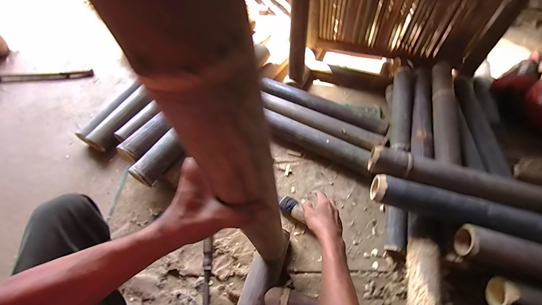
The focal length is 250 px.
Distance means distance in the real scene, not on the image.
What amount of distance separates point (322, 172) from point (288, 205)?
7.17 inches

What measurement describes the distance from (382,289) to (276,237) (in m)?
0.38

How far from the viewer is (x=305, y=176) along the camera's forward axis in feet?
2.75

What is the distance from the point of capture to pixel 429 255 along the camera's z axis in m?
0.56

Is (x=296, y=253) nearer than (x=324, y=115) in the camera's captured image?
Yes

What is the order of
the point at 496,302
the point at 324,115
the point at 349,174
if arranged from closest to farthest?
the point at 496,302 < the point at 349,174 < the point at 324,115

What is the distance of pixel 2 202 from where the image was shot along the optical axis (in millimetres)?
850

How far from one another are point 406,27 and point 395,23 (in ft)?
0.14

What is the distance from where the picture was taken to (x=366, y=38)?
1.03 metres

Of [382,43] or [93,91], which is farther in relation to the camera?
[93,91]

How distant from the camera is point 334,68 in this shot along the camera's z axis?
1.10 m

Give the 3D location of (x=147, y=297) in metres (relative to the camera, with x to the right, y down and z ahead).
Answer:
(-0.327, 0.383, 0.653)

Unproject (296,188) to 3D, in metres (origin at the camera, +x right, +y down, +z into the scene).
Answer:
(0.083, 0.120, 0.815)

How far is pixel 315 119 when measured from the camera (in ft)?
2.92

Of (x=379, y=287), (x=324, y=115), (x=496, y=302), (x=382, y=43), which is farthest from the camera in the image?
(x=382, y=43)

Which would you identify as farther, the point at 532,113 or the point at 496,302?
the point at 532,113

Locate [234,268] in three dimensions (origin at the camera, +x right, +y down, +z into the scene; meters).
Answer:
(-0.101, 0.320, 0.683)

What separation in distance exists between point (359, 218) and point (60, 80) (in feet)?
4.91

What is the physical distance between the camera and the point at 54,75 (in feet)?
3.98

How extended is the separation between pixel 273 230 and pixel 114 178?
731mm

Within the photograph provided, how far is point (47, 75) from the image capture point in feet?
3.97

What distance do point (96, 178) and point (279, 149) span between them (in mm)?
664

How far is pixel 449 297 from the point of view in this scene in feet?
1.97
